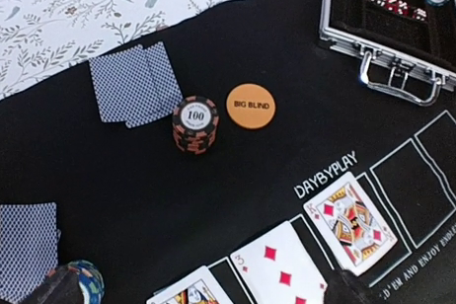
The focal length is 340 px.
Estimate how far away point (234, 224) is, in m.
0.282
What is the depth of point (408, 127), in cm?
31.9
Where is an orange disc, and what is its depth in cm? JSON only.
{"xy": [250, 102], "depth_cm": 33.0}
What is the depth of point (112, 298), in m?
0.253
